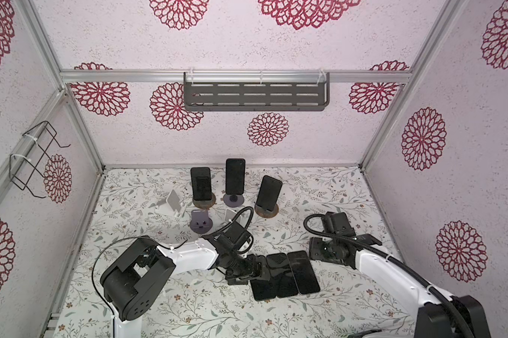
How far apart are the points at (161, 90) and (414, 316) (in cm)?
95.5
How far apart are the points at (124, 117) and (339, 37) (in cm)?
80.1
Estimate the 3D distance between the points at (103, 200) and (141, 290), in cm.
73.5
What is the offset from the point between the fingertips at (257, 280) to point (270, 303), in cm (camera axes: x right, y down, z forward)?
3.8, 6.9, -1.2
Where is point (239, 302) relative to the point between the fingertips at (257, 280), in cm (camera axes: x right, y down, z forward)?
-6.0, 6.3, -1.5
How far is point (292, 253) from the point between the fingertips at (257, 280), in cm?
17.7
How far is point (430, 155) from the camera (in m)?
0.906
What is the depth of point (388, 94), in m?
1.027
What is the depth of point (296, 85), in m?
0.965
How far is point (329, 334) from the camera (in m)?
0.809
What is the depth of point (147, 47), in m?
0.888
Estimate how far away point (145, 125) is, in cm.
111.8
